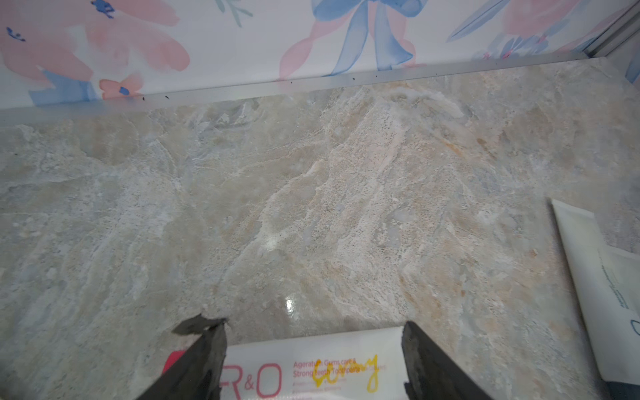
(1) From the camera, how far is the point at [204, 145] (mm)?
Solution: Estimated at 207 millimeters.
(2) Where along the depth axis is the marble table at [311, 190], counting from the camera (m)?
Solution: About 0.20 meters.
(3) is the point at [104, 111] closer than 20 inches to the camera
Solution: Yep
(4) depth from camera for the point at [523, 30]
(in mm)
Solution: Close to 331 millimeters.
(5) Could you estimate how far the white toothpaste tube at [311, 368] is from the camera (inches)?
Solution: That's 6 inches.
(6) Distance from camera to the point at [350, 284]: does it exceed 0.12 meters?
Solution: Yep
